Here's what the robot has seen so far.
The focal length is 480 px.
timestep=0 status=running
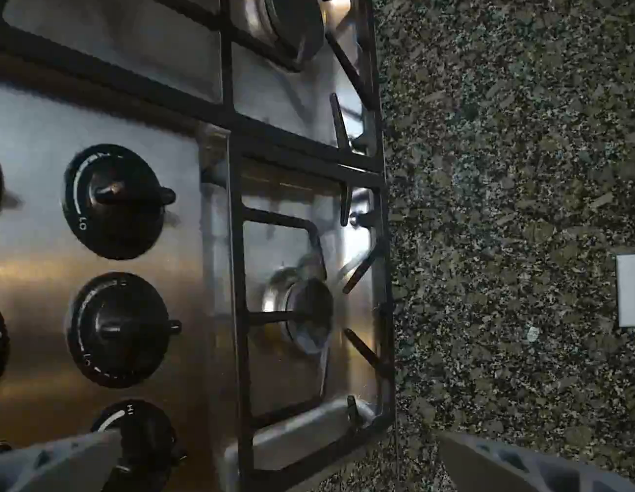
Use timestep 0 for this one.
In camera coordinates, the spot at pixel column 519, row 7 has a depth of 52.5 centimetres.
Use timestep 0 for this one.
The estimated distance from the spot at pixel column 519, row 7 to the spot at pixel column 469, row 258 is 28.1 centimetres.
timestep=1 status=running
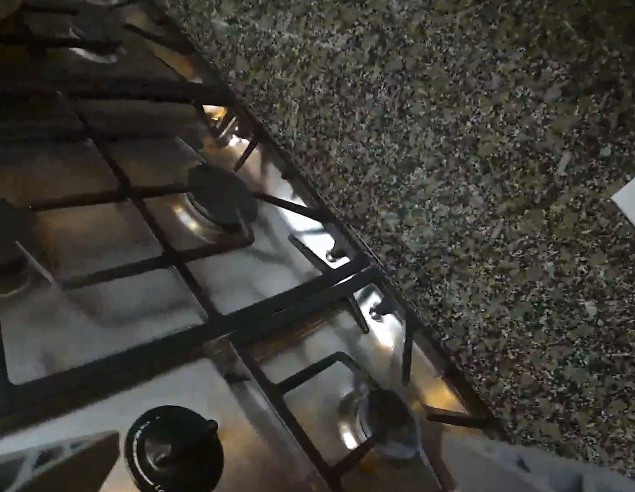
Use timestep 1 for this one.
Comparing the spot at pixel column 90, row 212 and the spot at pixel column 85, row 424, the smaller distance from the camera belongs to the spot at pixel column 85, row 424.
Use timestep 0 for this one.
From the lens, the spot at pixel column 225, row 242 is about 34.1 centimetres away.
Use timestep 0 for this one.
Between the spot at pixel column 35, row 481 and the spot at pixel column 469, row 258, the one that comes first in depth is the spot at pixel column 35, row 481.
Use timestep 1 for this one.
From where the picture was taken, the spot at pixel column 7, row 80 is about 41.1 centimetres away.
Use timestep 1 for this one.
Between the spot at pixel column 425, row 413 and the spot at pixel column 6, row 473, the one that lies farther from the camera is the spot at pixel column 425, row 413.
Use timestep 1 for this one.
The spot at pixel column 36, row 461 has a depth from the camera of 7.6 centimetres.
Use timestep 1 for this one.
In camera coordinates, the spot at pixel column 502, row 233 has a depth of 52.4 centimetres.
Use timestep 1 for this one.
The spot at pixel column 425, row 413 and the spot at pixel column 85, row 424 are 31.1 centimetres apart.
